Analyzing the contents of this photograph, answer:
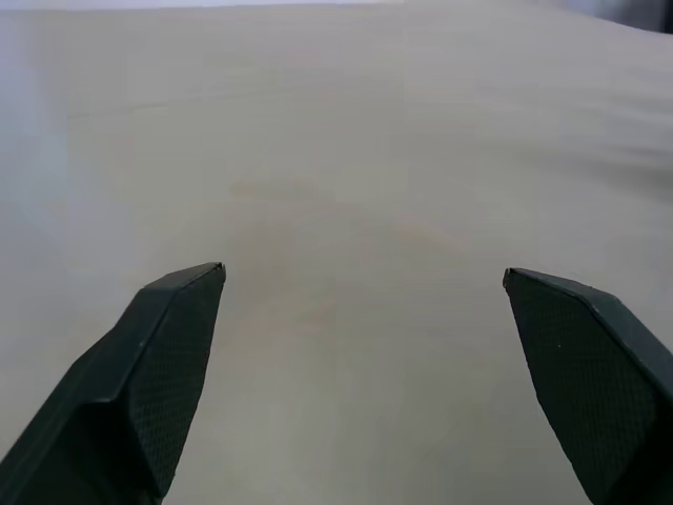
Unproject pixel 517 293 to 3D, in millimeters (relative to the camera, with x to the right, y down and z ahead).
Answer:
(43, 9, 96)

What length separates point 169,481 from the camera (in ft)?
0.228

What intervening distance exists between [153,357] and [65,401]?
12mm

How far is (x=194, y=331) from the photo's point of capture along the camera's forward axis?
0.079m

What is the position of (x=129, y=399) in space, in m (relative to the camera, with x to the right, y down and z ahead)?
(-0.028, 0.020, 0.057)

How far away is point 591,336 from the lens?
68 millimetres

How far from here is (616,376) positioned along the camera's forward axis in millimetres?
64

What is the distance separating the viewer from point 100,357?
0.199 feet

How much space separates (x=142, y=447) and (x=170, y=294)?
0.025 metres

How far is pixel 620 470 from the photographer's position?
0.062 meters

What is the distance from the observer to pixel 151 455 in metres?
0.063

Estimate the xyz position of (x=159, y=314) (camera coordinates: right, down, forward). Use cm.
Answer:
(-2.8, 1.0, 6.7)

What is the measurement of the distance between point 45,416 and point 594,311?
8.4 cm

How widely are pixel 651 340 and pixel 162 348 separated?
0.078 metres

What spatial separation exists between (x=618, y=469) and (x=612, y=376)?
0.046 feet

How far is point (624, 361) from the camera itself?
6.2cm

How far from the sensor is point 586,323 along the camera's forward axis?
70 millimetres

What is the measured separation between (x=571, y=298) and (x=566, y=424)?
0.077 ft
